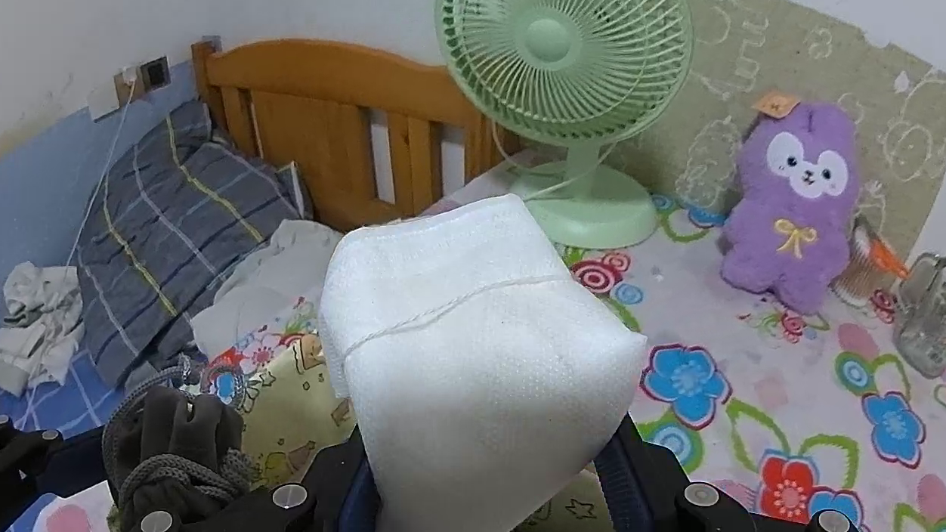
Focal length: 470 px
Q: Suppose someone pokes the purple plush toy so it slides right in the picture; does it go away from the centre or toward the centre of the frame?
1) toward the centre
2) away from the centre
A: 2)
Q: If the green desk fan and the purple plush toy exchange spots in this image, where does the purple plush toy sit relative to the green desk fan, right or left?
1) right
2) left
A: 2)
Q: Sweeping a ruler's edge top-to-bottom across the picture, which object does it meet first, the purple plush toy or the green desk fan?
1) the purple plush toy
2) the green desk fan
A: 2)
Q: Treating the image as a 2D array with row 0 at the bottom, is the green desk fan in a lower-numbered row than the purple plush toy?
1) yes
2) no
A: 2)
